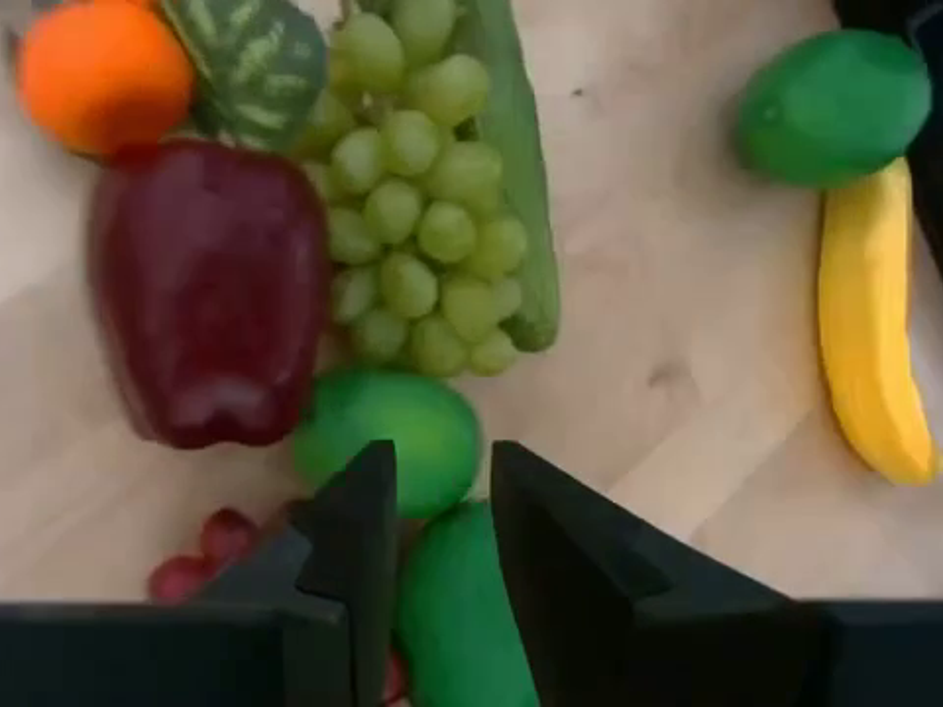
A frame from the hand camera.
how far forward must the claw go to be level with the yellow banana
21.0 cm more.
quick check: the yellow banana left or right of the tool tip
Right.
